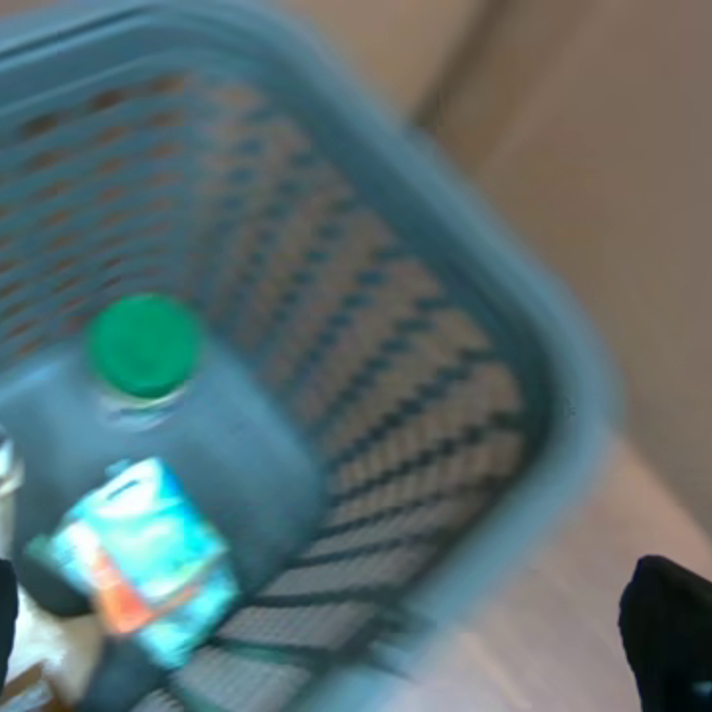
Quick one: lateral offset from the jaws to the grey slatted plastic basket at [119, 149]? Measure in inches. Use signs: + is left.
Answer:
4.1
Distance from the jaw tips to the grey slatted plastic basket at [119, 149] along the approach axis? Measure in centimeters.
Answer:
28.6
